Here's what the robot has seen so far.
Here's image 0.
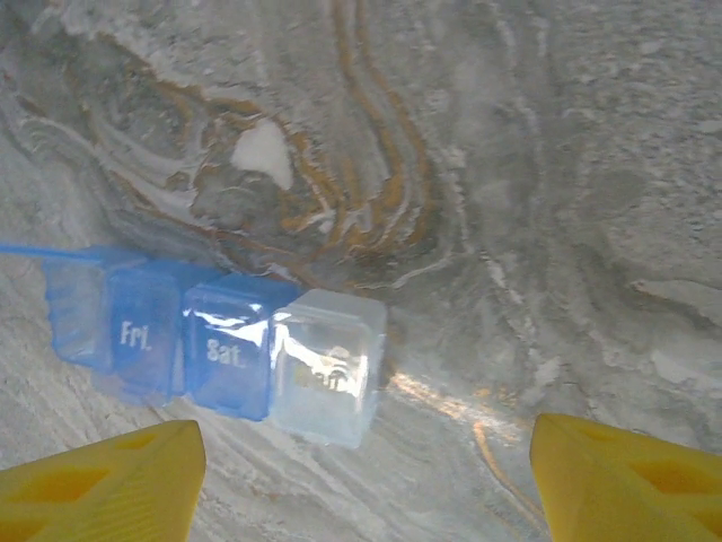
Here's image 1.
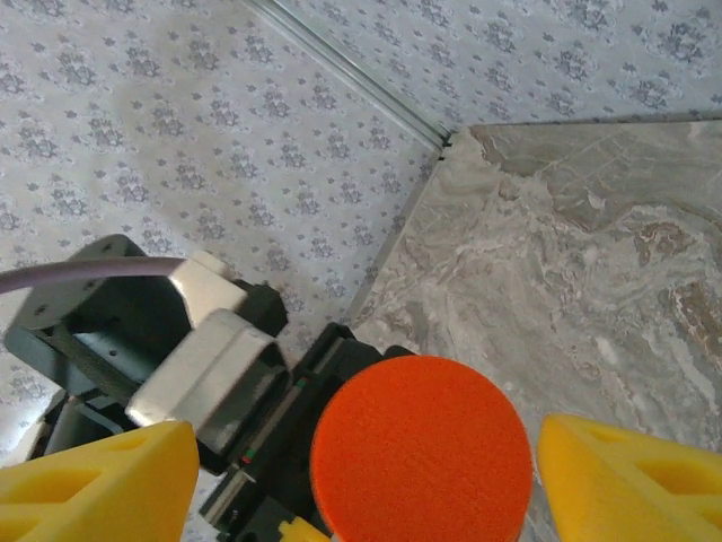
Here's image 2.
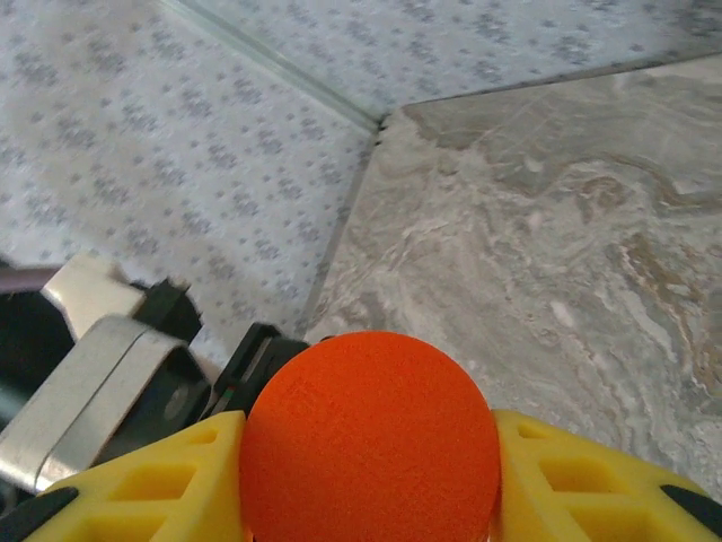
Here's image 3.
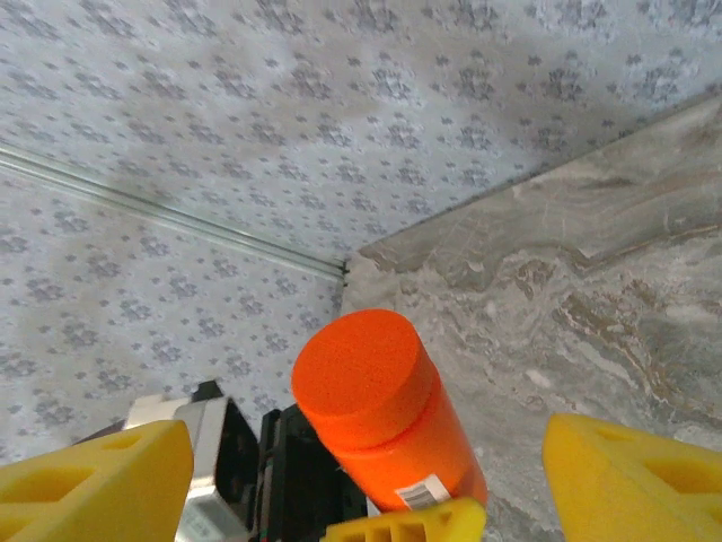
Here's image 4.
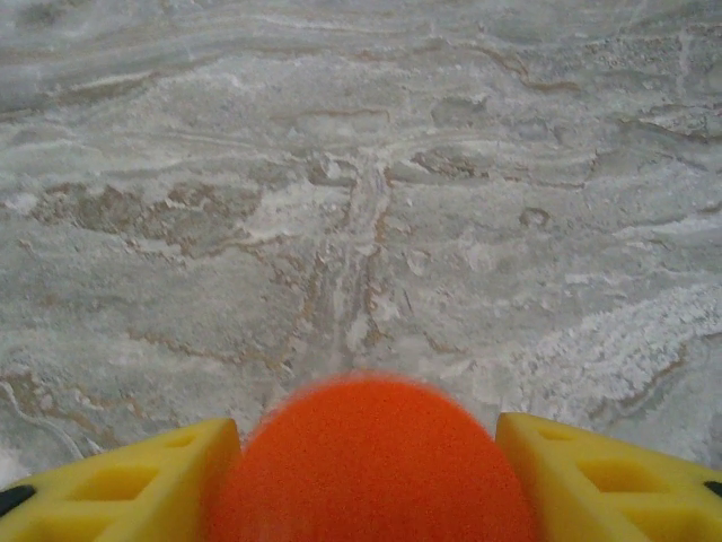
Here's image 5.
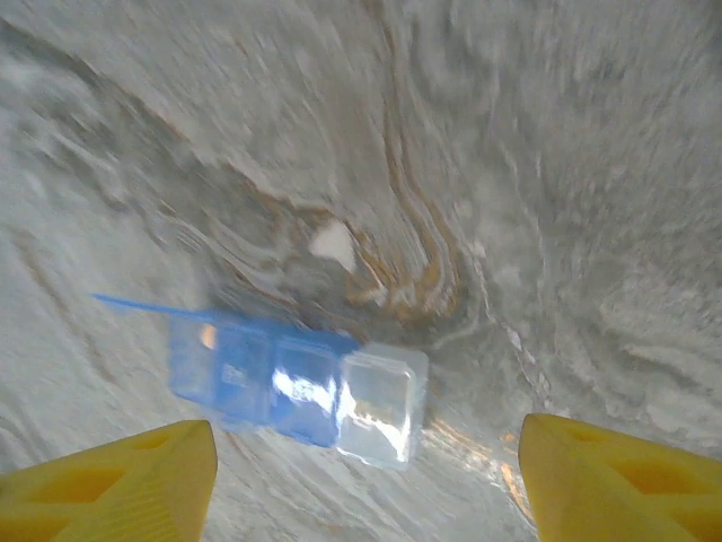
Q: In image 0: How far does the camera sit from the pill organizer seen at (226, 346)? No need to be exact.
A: Approx. 13 centimetres
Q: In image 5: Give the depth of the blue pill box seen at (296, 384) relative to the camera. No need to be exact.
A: Approx. 17 centimetres
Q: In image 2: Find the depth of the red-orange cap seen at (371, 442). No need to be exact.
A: Approx. 8 centimetres
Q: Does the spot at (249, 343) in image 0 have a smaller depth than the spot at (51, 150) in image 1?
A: Yes
